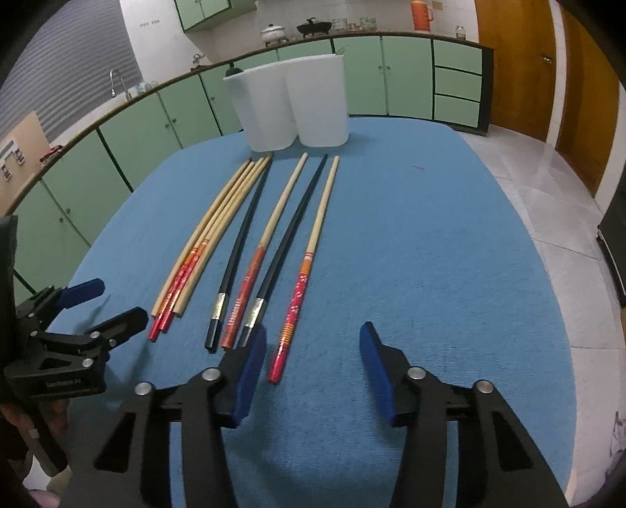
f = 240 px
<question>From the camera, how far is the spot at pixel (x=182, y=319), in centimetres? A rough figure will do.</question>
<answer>16 cm</answer>
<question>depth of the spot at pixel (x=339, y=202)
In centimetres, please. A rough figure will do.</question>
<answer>21 cm</answer>
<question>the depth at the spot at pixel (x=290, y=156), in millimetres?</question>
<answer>287 mm</answer>
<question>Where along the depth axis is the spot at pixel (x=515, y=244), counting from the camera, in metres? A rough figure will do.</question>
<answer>0.14 m</answer>
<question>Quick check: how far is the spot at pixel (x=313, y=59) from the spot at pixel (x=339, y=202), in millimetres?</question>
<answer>168 mm</answer>
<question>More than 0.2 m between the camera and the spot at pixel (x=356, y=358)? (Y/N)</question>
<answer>N</answer>
